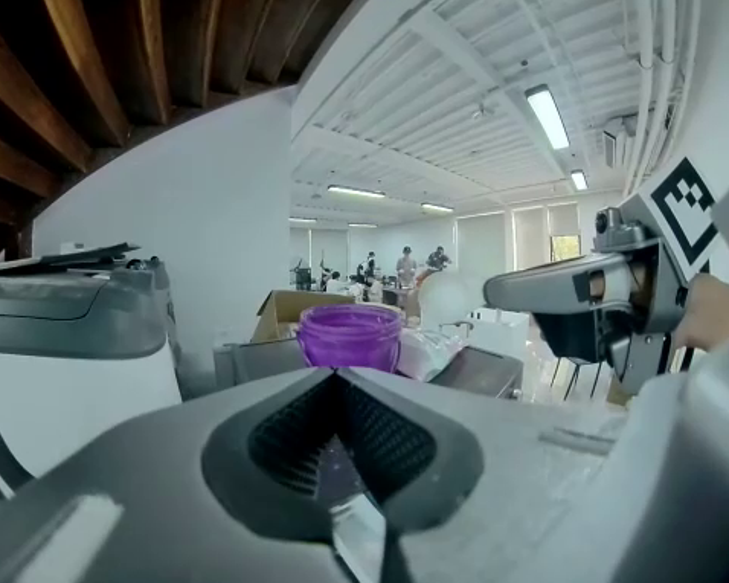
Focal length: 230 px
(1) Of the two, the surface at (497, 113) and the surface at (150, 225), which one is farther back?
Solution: the surface at (497, 113)
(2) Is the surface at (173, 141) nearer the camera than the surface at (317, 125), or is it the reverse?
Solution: the surface at (173, 141)
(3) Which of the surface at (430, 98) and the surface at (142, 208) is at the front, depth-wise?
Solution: the surface at (142, 208)
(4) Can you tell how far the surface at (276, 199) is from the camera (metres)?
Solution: 1.47 m
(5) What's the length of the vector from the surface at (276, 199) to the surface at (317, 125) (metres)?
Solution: 1.31 m
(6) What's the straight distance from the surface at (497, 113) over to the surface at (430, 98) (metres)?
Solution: 0.79 m
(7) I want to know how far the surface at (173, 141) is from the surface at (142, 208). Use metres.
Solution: 0.46 m
